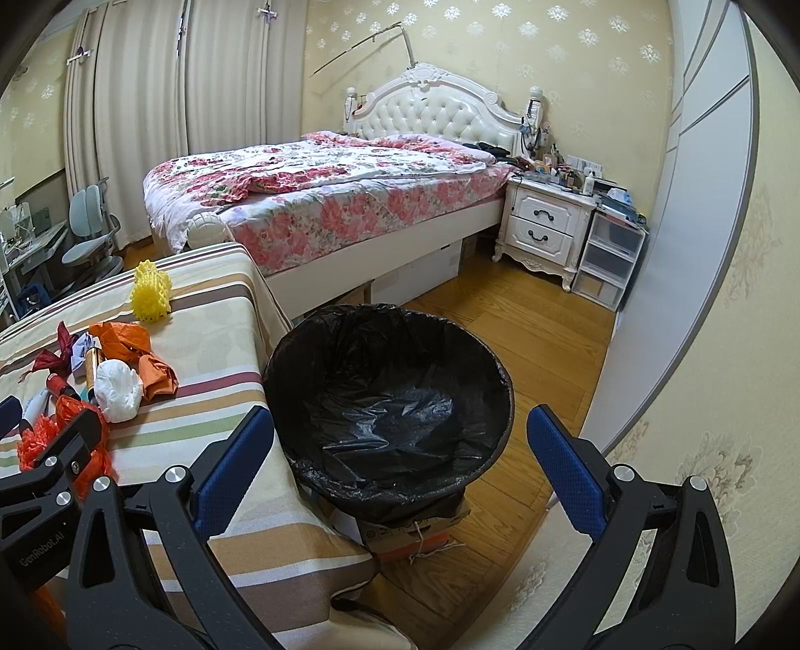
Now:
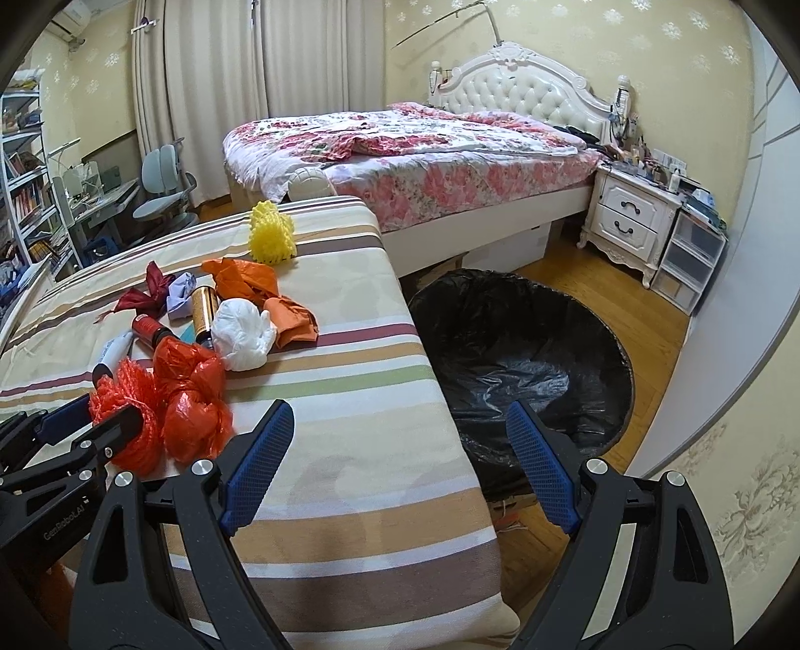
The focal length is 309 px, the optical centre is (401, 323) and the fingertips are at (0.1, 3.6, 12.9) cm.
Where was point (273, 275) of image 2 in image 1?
[145, 334]
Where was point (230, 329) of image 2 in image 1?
[104, 388]
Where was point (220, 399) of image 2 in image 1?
[104, 447]
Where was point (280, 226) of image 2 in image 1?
[155, 285]
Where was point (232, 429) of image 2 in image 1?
[113, 472]
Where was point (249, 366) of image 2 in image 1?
[123, 418]
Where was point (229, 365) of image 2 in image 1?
[108, 418]
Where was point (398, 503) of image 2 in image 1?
[230, 534]
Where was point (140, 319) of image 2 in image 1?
[51, 378]
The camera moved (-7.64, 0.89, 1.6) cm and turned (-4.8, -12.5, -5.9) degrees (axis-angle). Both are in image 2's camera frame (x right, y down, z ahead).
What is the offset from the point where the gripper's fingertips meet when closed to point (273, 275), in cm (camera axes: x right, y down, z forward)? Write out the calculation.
Same point in image 1: (145, 334)
Lens distortion: too large to triangulate
Estimated depth ≈ 24.2 cm
Right of the camera ≈ -10.8 cm
Down from the camera ≈ -4.0 cm
Offset = (right, down, depth) − fingertips = (-10.8, -4.0, 24.2) − (0.1, 3.6, 12.9) = (-10.9, -7.6, 11.3) cm
Would the fingertips close on that exact spot? no
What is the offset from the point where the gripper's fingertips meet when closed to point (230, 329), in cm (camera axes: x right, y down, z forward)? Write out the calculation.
Same point in image 1: (104, 388)
Lens distortion: too large to triangulate
Estimated depth ≈ 17.0 cm
Right of the camera ≈ -10.5 cm
Down from the camera ≈ 0.4 cm
Offset = (right, down, depth) − fingertips = (-10.5, 0.4, 17.0) − (0.1, 3.6, 12.9) = (-10.6, -3.2, 4.1) cm
Would the fingertips close on that exact spot? no
